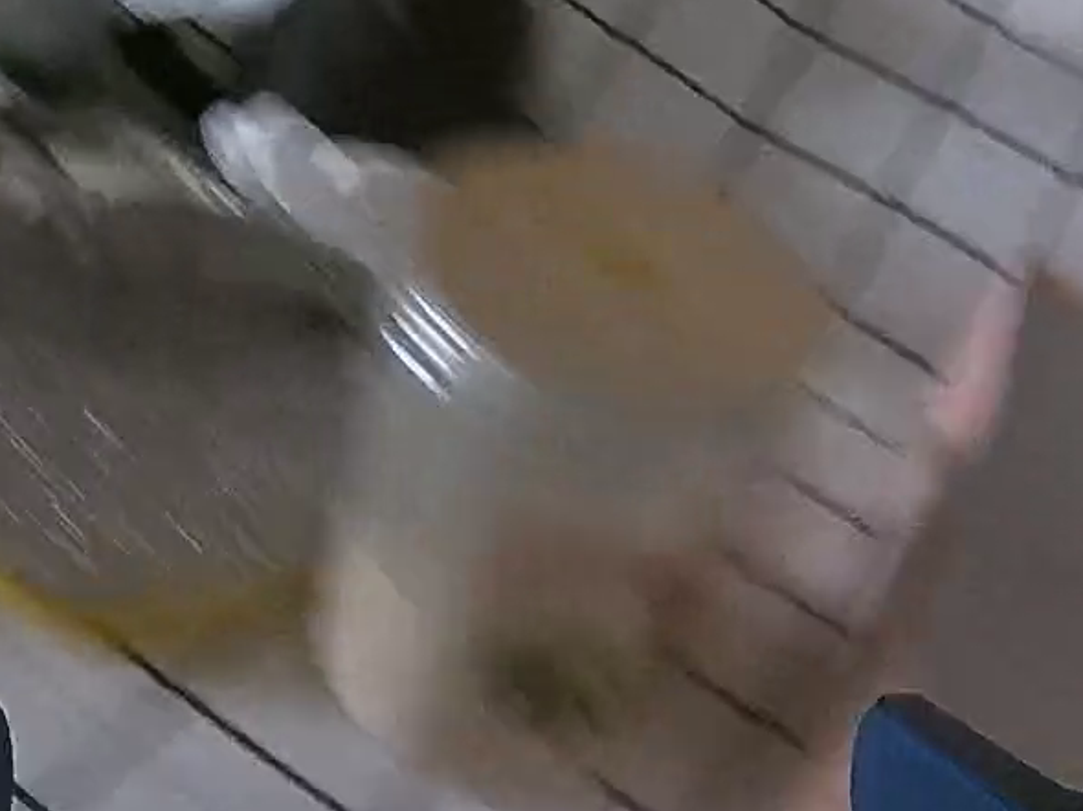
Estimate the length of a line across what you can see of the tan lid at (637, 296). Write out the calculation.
True size ≈ 6.6 cm
Opposite edges: (442, 185), (785, 381)
Size in pixels = sqrt((785 - 442)^2 + (381 - 185)^2) = 395 px
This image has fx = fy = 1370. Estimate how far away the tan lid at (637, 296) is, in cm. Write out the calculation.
Depth = focal length * true size / size in pixels = 1370 * 6.6 / 395 = 22.9 cm
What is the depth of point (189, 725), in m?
0.257
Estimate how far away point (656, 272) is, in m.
0.222
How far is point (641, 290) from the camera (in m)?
0.218
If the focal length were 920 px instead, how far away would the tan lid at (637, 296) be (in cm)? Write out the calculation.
Depth = focal length * true size / size in pixels = 920 * 6.6 / 395 = 15.4 cm
